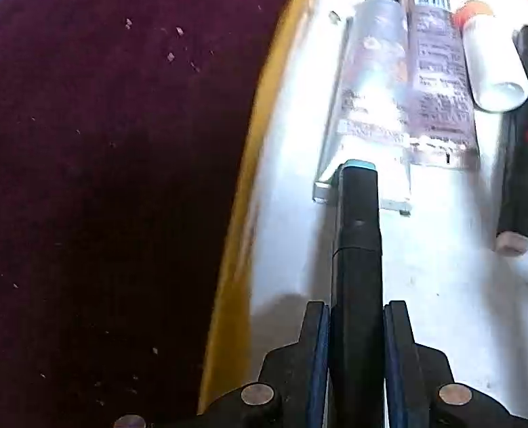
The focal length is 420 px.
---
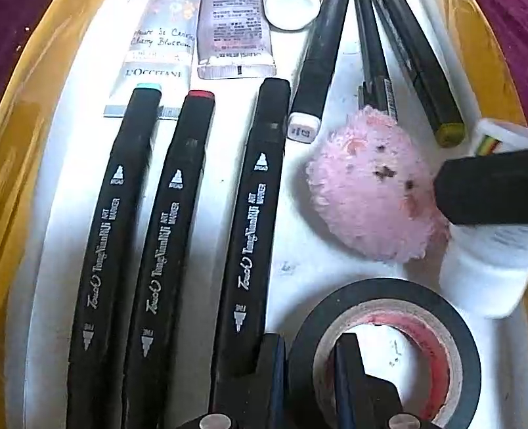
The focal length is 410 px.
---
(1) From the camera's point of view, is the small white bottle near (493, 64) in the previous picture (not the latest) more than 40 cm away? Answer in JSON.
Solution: {"estimate": false}
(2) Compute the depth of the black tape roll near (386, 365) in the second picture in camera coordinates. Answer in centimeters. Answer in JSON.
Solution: {"estimate_cm": 12.2}
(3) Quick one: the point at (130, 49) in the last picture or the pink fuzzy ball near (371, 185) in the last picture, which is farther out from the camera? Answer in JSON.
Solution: {"estimate": "point at (130, 49) in the last picture"}
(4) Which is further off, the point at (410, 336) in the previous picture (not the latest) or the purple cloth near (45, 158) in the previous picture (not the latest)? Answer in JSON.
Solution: {"estimate": "purple cloth near (45, 158) in the previous picture (not the latest)"}
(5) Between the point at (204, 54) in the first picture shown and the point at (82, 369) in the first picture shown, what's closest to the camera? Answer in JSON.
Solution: {"estimate": "point at (82, 369) in the first picture shown"}
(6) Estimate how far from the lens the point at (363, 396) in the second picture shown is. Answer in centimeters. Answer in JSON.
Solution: {"estimate_cm": 8.5}
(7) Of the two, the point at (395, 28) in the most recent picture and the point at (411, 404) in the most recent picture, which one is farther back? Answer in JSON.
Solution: {"estimate": "point at (395, 28) in the most recent picture"}
